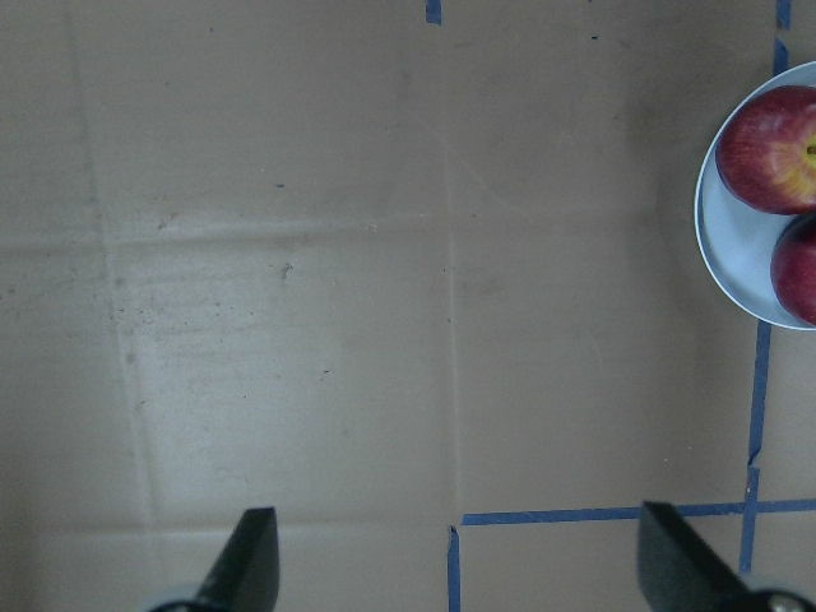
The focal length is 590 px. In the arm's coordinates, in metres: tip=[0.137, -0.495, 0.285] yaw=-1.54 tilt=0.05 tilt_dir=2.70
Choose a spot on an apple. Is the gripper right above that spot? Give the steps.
Apple: pixel (766, 149)
Where the gripper would land: (437, 332)
Gap right in the picture ≈ 0.194 m
Gap up in the picture ≈ 0.121 m
Picture right, in the arm's axes = (cos(yaw), sin(yaw)) = (cos(-1.54), sin(-1.54)) = (0.031, -1.000)
Picture up, in the arm's axes = (-sin(yaw), cos(yaw)) = (1.000, 0.031)
Move = gap right × picture right + gap up × picture up = 0.194 × (0.031, -1.000) + 0.121 × (1.000, 0.031) = (0.127, -0.190) m
New position = tip + move = (0.137, -0.495) + (0.127, -0.190) = (0.264, -0.685) m
Length of the move = √(0.127² + (-0.190)²) = 0.229 m
Lined up (within 0.02 m)? 0.229 ≥ 0.02, so no
